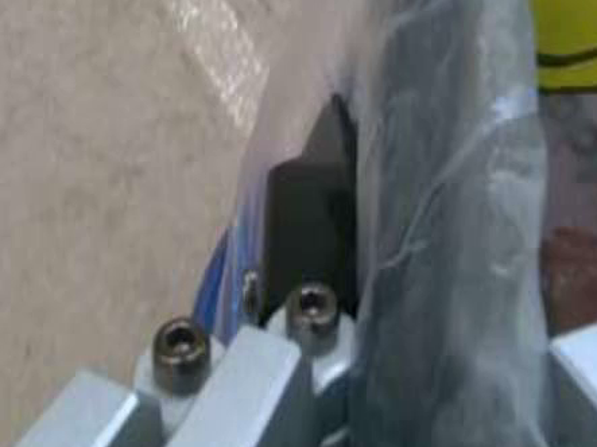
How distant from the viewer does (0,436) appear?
1.335 ft

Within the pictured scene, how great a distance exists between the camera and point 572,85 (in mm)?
166

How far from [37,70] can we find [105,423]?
0.425m

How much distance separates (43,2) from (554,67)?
411mm

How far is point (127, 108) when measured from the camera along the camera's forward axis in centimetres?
46.9

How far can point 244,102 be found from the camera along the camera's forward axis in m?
0.492

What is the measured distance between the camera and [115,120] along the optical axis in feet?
1.527

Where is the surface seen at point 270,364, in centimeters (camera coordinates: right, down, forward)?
(-0.4, 1.3, 8.6)

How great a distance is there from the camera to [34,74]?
459 millimetres

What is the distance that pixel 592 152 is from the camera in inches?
7.22

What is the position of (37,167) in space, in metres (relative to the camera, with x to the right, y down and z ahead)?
(-0.178, -0.029, 0.445)

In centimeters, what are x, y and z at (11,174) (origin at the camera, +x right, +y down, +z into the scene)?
(-19.3, -2.5, 44.1)

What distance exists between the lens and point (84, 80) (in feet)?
1.530

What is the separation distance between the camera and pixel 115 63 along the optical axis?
0.475 m
